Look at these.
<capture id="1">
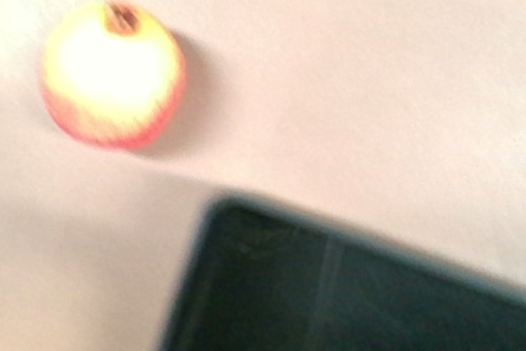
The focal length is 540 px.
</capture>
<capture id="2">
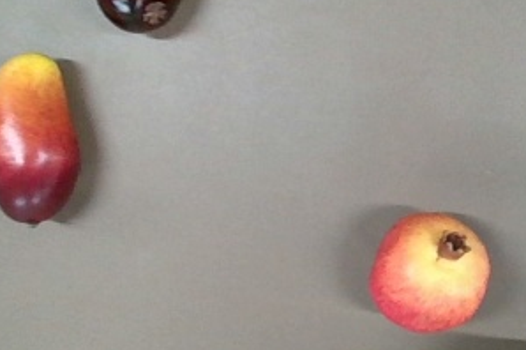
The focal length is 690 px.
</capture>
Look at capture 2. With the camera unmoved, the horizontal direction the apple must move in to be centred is left.
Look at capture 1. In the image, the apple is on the left.
